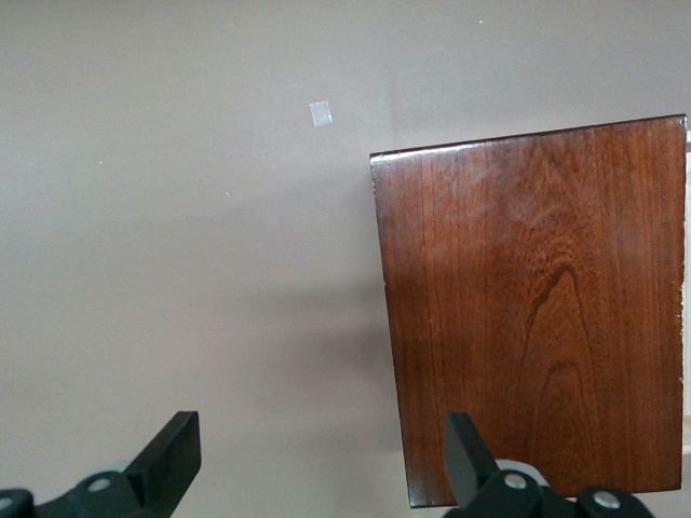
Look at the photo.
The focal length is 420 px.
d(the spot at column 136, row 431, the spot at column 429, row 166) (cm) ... 60.6
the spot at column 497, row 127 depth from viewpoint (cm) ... 53.9
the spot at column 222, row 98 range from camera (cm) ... 55.1
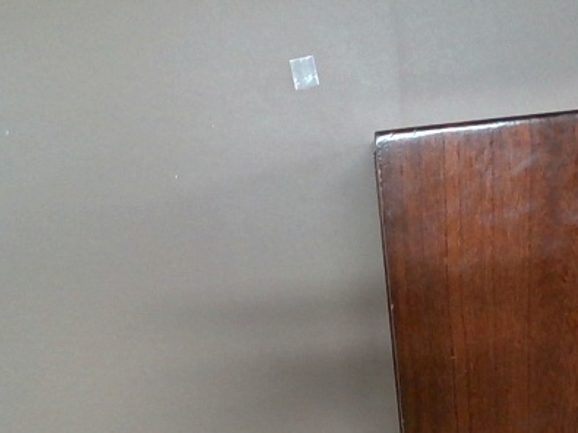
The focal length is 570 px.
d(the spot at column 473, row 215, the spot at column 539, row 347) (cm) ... 9.7
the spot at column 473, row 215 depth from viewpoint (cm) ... 35.2
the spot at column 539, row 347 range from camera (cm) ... 35.5
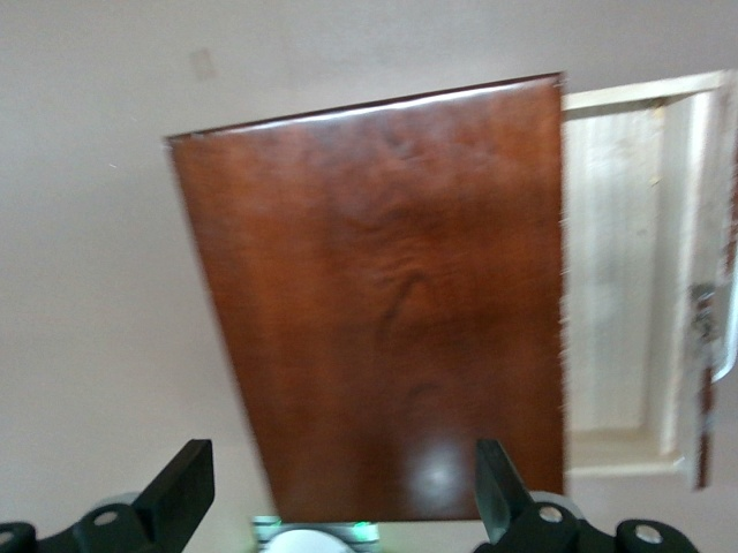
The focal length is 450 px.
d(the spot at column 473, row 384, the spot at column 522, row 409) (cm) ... 4.4
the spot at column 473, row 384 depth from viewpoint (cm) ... 33.7
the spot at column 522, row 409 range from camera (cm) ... 33.9
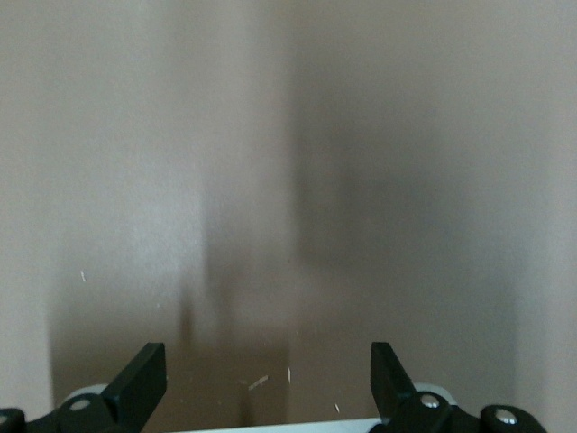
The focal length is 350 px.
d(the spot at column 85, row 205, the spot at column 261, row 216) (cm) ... 12.4
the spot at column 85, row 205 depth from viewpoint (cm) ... 24.5
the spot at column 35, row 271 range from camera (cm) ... 24.4
